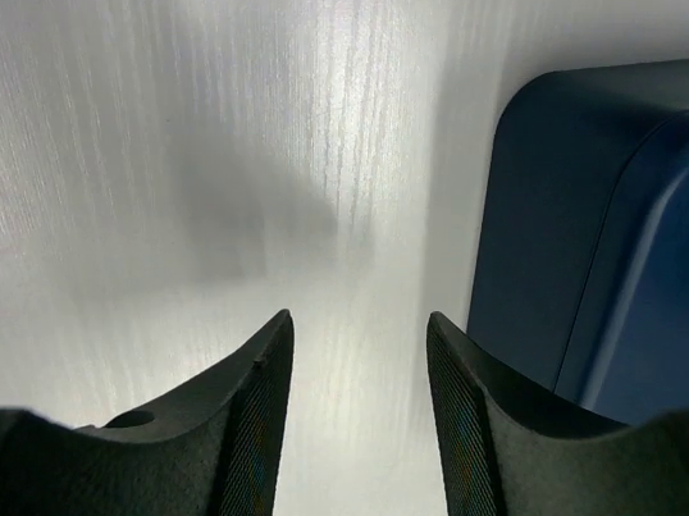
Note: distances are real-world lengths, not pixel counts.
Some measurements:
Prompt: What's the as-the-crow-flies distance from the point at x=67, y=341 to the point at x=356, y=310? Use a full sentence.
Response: The straight-line distance between the point at x=67, y=341 and the point at x=356, y=310 is 0.092 m.

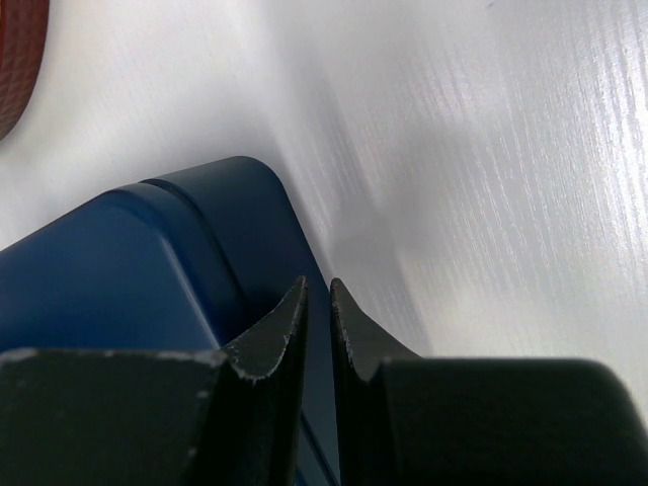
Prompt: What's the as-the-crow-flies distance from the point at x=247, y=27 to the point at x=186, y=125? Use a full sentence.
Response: The straight-line distance between the point at x=247, y=27 and the point at x=186, y=125 is 0.051 m.

